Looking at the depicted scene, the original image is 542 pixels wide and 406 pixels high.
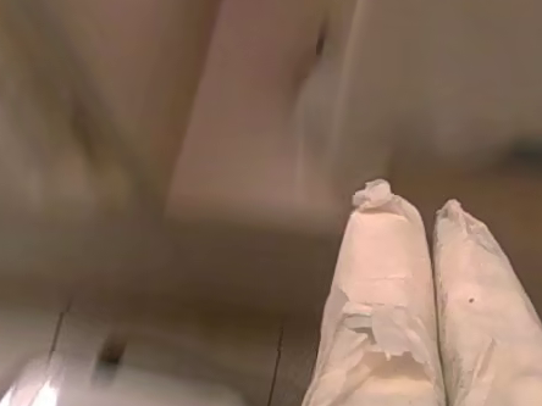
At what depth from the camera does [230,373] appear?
1100 mm

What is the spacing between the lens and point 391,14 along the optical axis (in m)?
0.61

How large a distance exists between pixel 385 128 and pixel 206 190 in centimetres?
18.6

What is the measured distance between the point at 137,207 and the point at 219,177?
0.09 meters

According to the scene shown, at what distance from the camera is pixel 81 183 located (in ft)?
2.59

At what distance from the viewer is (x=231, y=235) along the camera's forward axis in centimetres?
82.4

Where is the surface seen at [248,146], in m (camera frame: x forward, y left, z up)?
(0.789, 0.020, 0.053)

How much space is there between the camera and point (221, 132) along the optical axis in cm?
80.0

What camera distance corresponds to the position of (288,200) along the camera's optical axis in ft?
2.49

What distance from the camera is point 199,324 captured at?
1.14 m

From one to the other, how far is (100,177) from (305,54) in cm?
23.7

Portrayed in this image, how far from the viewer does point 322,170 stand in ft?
2.47

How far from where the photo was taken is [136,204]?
2.607ft

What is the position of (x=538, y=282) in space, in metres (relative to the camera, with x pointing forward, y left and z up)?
(0.769, -0.269, -0.079)

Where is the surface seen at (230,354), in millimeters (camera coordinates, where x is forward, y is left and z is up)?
(1117, 56, -214)
